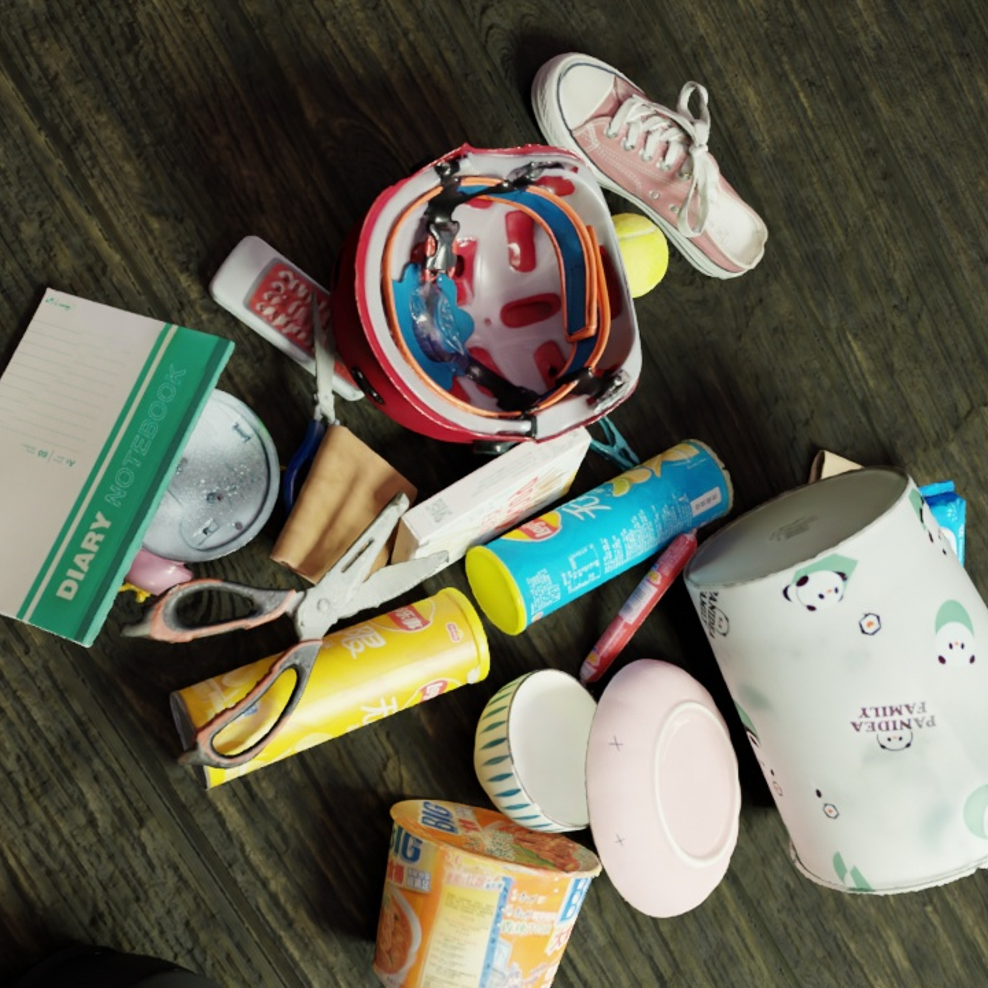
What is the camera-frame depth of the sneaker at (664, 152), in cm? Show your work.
Edge pixels: (544, 63), (765, 250)
Real span parallel to the image plane ≈ 23.0 cm
Span in the image = √((765 - 544)² + (250 - 63)²) = 289 px
Focal length ≈ 1260 px
Depth = focal length × real span / span in the image = 1260 × 23.0 / 289 = 100.3 cm
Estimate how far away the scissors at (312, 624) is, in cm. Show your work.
Edge pixels: (208, 766), (439, 551)
Real span parallel to the image plane ≈ 20.4 cm
Span in the image = √((439 - 208)² + (766 - 551)²) = 316 px
Depth = focal length × real span / span in the image = 1260 × 20.4 / 316 = 81.3 cm
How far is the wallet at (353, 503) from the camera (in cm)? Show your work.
Edge pixels: (379, 454), (285, 567)
Real span parallel to the image plane ≈ 10.2 cm
Span in the image = √((379 - 285)² + (567 - 454)²) = 147 px
Depth = focal length × real span / span in the image = 1260 × 10.2 / 147 = 87.4 cm
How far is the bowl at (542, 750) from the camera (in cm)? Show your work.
Edge pixels: (542, 670), (542, 832)
Real span parallel to the image plane ≈ 11.9 cm
Span in the image = 832 - 670 = 162 px
Depth = focal length × real span / span in the image = 1260 × 11.9 / 162 = 92.6 cm
